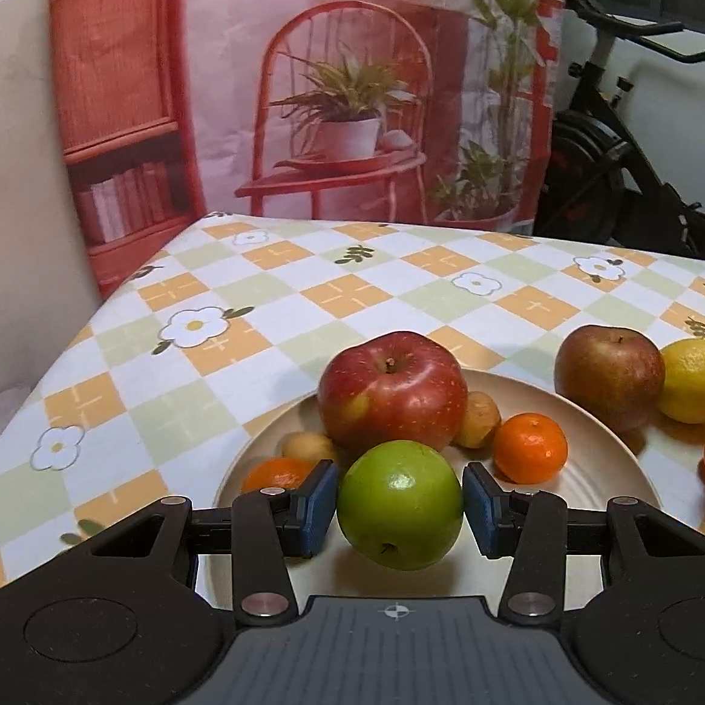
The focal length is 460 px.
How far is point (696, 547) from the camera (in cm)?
6.6
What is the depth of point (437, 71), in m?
0.839
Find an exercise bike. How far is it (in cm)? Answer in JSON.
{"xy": [586, 202], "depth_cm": 127.6}
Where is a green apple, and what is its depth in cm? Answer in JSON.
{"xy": [401, 500], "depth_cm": 13.4}
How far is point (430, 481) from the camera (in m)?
0.139
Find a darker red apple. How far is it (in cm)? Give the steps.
Pixel: (398, 385)
Opposite edges: (317, 396), (467, 388)
Span in pixels = sqrt((467 - 317)**2 + (396 - 388)**2) = 150 px
Real span ~ 6.6 cm
Depth = focal length * real span / span in pixels = 460 * 6.6 / 150 = 20.2 cm
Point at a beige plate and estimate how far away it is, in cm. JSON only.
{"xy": [600, 469], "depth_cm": 20.4}
